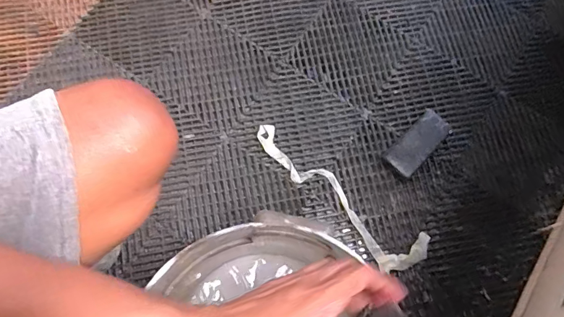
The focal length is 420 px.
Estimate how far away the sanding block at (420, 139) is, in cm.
82.2
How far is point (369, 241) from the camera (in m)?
0.80
